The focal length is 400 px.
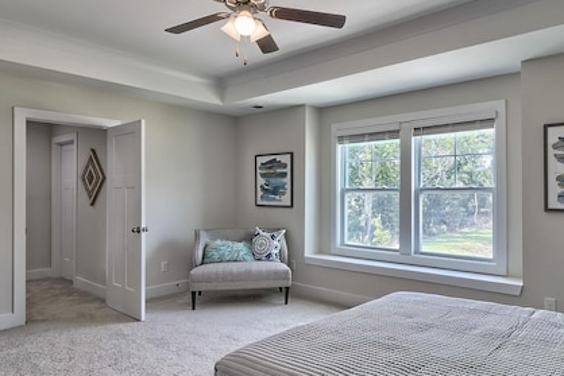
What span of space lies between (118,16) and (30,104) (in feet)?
4.94

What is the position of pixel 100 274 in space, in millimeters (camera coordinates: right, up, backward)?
(-2200, -1062, -5154)

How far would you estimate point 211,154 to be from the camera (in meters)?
5.58

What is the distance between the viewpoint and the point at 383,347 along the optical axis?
157 cm

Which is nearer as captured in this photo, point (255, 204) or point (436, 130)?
point (436, 130)

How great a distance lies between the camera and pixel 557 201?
2.98 m

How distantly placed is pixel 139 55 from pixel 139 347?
277 centimetres

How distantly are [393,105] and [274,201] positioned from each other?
6.34ft

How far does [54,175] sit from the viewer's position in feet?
20.6

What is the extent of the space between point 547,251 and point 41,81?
485cm

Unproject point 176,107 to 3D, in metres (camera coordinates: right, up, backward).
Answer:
(-1.31, 1.02, -5.22)

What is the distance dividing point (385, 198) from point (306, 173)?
39.8 inches

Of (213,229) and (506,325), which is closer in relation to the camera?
(506,325)

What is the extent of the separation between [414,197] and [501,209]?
0.89 metres

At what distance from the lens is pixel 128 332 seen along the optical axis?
148 inches

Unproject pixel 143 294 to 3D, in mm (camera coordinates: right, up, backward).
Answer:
(-1333, -1044, -4068)

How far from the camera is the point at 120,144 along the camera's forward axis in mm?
4499

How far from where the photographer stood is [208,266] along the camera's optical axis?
449 centimetres

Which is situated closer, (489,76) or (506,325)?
(506,325)

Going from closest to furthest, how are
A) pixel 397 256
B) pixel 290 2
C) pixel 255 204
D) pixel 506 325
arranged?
pixel 506 325
pixel 290 2
pixel 397 256
pixel 255 204

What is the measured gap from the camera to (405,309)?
2.08 meters

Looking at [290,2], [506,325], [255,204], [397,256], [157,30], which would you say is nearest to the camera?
[506,325]

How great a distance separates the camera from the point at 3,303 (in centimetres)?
396
